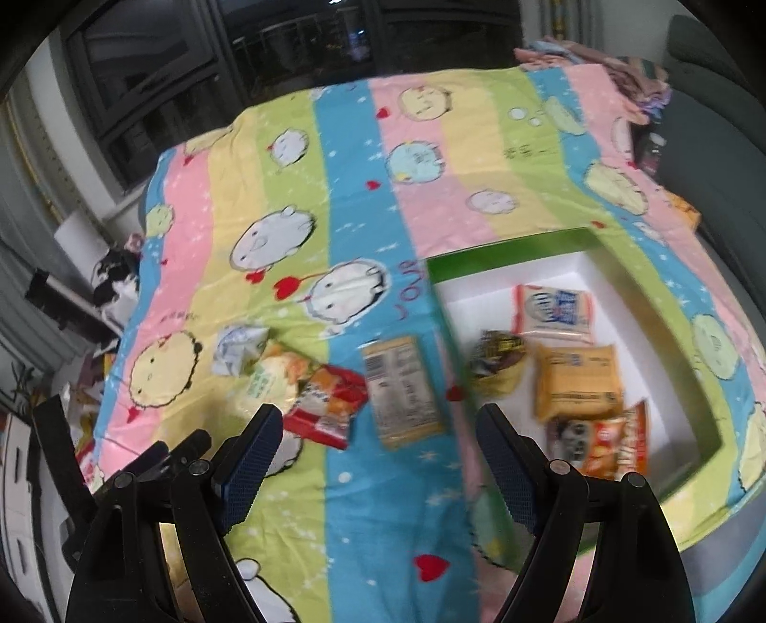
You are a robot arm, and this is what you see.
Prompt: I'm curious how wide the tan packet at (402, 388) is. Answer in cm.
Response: 5.6 centimeters

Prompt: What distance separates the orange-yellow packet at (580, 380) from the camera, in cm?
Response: 20.4 centimeters

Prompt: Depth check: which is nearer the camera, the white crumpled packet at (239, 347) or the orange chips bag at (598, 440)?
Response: the orange chips bag

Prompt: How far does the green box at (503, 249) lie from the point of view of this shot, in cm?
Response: 26.9 centimeters

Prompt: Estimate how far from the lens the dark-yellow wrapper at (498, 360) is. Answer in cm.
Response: 21.3 centimeters

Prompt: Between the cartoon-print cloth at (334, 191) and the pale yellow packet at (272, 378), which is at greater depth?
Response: the cartoon-print cloth

